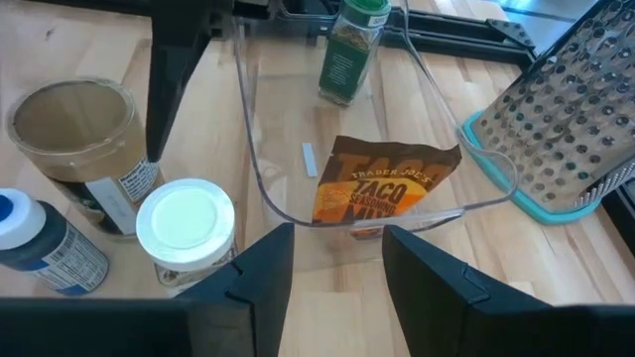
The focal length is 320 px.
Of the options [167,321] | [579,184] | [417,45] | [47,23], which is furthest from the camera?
[417,45]

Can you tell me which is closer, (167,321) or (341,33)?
(167,321)

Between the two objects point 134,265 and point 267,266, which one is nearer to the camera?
point 267,266

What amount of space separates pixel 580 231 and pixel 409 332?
0.351m

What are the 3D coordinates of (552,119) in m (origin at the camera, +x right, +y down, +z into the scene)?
(0.215, -0.055, 0.290)

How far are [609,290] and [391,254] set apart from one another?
0.334m

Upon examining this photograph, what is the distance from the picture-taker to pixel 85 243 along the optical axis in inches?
7.98

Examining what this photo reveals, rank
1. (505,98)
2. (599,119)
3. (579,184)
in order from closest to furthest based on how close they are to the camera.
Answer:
(599,119), (579,184), (505,98)

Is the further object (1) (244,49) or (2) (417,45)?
(2) (417,45)

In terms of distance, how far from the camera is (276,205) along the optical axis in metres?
0.284

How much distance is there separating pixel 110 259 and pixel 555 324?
272 mm

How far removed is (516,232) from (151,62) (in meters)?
0.338

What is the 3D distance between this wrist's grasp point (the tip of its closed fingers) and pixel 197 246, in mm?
76

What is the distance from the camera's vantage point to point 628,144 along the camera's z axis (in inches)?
9.97

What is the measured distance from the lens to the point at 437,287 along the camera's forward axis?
0.069m

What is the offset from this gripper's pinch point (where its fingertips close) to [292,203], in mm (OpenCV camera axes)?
(-31, 2, 180)

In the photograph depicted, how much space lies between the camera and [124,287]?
22.9 cm

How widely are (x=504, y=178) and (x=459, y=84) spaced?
0.157 metres

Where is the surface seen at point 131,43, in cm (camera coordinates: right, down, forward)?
(-21.0, -15.7, 36.5)

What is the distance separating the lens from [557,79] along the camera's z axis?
28.1 cm

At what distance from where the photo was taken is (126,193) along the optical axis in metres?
0.197

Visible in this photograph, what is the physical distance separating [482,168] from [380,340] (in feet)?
0.726

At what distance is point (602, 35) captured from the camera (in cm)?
24.9

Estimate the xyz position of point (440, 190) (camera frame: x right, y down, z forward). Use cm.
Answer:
(12.7, 1.1, 32.7)

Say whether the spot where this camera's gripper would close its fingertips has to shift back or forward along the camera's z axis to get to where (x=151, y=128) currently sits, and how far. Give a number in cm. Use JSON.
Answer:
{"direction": "forward", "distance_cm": 3.8}

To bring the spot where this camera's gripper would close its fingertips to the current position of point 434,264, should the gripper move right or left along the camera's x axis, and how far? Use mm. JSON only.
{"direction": "right", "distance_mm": 17}

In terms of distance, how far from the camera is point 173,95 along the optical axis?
5.69 inches
